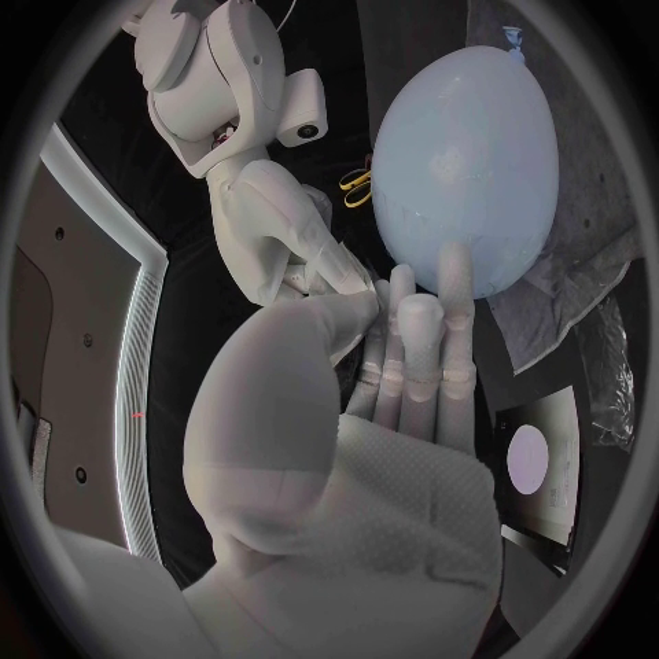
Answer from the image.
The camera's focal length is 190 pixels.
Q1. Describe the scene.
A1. A pale robotic hand reaches toward a light blue balloon on a dark, cluttered surface. Another pale robot part with a camera-like module is at the upper left, and yellow-handled scissors lie beside the balloon. Crumpled clear plastic and a card or screen showing a pale oval are on the right.

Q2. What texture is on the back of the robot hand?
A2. A fine dotted or dimpled texture.

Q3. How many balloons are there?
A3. There is one balloon.

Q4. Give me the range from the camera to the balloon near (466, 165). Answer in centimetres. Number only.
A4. 7.6

